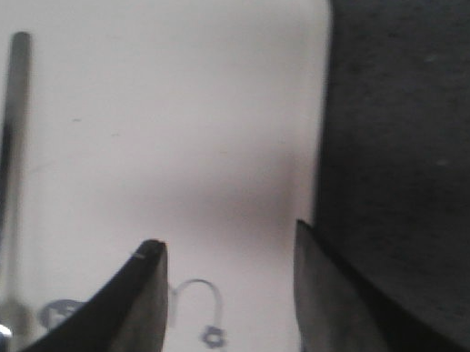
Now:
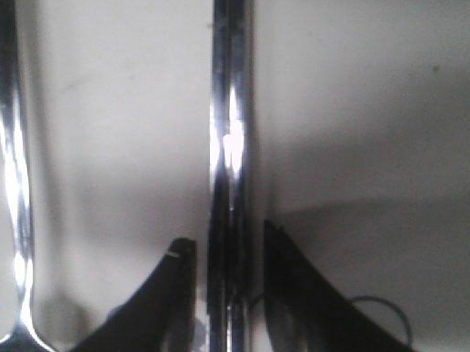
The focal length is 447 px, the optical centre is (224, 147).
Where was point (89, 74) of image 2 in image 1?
[47, 162]
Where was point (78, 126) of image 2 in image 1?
[37, 191]
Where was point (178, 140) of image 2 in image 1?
[94, 198]
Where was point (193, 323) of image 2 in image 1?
on the gripper
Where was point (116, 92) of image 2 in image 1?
[61, 172]
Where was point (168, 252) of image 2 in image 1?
on the gripper
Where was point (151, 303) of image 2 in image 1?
on the gripper
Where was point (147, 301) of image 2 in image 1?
on the gripper
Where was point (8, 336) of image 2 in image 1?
out of view
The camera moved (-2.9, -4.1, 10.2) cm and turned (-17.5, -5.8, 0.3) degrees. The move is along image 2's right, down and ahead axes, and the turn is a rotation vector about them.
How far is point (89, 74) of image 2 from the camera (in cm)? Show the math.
Same point in image 1: (47, 162)
Lens distortion: small
With the camera's turn undone = (47, 162) rotated by (17.5, 5.8, -0.3) degrees = (92, 25)
Parallax in y = 25 − 74 = -49 px
Pixels from centre = 25 − 147 = -122 px
Depth = (focal length × move down − pixels from centre × move ahead) / parallax = (447 × (-4.1) − (-122) × 10.2) / (-49) = (-1832.7 − (-1244.4)) / (-49) = -588.3 / (-49) = 12.0 cm
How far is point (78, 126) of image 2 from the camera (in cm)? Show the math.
Same point in image 1: (37, 191)
Lens distortion: small
With the camera's turn undone = (37, 191) rotated by (17.5, 5.8, -0.3) degrees = (86, 55)
Parallax in y = 55 − 126 = -71 px
Pixels from centre = 55 − 147 = -92 px
Depth = (focal length × move down − pixels from centre × move ahead) / parallax = (447 × (-4.1) − (-92) × 10.2) / (-71) = (-1832.7 − (-938.4)) / (-71) = -894.3 / (-71) = 12.6 cm
